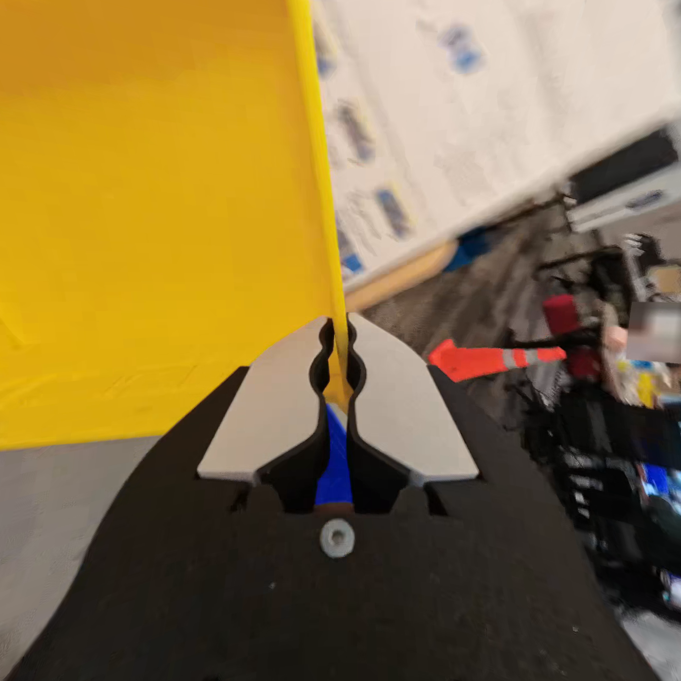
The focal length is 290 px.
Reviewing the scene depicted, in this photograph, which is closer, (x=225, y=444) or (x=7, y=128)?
(x=225, y=444)

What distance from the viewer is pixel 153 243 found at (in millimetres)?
184

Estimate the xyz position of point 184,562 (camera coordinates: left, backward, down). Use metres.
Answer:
(0.025, -0.046, 0.036)

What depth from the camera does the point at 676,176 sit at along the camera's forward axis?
14.080 ft

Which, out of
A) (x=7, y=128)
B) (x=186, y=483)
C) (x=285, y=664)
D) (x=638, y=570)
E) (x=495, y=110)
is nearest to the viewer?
(x=285, y=664)

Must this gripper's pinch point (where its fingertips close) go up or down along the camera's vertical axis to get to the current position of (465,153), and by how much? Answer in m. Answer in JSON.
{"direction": "up", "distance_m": 0.186}

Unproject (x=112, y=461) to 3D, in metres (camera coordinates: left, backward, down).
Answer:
(0.276, -0.346, 0.147)

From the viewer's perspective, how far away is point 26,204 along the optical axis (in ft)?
0.58

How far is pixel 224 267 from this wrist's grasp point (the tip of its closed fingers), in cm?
9.7

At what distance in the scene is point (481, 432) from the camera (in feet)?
0.24

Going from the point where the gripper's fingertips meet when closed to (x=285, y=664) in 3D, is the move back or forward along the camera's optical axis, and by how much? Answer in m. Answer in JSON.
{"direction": "back", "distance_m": 0.106}

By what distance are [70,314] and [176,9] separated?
19.6 centimetres

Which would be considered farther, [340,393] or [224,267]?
[224,267]

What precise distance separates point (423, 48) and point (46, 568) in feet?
2.13

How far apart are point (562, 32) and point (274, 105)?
0.982 feet

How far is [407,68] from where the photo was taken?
0.916 ft

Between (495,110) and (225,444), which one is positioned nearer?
(225,444)

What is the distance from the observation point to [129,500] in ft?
0.19

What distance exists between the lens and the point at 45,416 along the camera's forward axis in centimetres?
17.6

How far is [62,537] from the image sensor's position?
0.31 meters

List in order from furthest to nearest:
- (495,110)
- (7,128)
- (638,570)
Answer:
(638,570) → (495,110) → (7,128)

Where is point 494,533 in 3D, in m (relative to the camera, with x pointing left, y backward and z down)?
(-0.029, -0.054, 0.036)

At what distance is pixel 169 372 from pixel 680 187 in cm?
713.0

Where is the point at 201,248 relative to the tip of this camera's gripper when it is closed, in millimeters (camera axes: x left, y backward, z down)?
(89, -42, -50)

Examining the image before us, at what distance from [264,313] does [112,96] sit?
139 mm

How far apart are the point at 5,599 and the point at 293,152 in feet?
1.60

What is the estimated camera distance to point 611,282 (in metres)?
3.59
